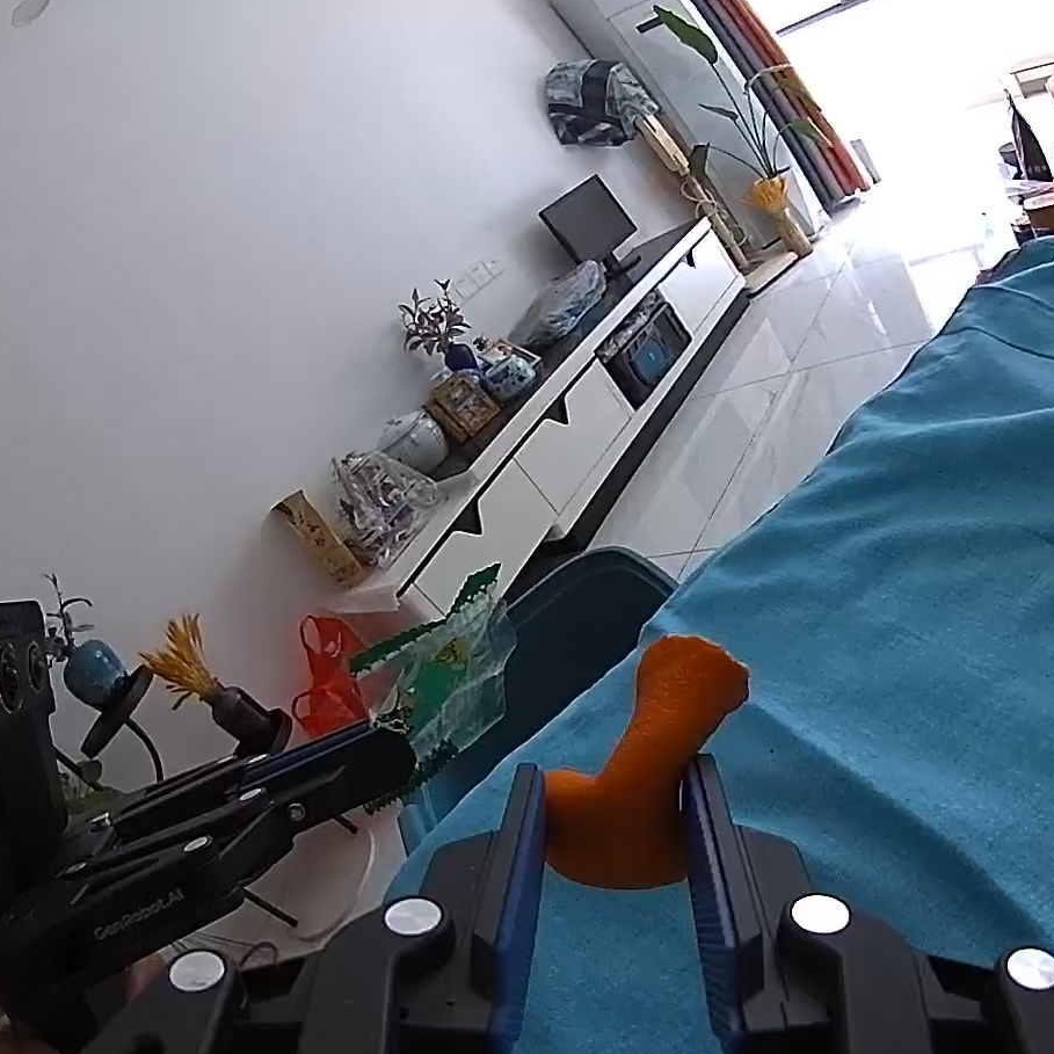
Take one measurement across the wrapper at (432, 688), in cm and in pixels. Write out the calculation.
True size ≈ 4.6 cm
Edge pixels: (384, 723), (514, 631)
Size in pixels = sqrt((514 - 384)^2 + (723 - 631)^2) = 159 px
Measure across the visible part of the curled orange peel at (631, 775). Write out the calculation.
True size ≈ 4.6 cm
Edge pixels: (593, 886), (679, 636)
Size in pixels = sqrt((679 - 593)^2 + (886 - 636)^2) = 264 px
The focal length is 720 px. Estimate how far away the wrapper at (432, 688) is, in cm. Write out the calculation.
Depth = focal length * true size / size in pixels = 720 * 4.6 / 159 = 20.8 cm
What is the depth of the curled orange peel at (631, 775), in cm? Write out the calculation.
Depth = focal length * true size / size in pixels = 720 * 4.6 / 264 = 12.5 cm
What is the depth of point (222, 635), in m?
1.516
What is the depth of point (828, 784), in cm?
16.2
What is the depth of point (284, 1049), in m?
0.064
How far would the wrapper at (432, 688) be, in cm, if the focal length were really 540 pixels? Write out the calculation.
Depth = focal length * true size / size in pixels = 540 * 4.6 / 159 = 15.6 cm
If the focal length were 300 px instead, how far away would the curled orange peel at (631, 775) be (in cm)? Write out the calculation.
Depth = focal length * true size / size in pixels = 300 * 4.6 / 264 = 5.2 cm
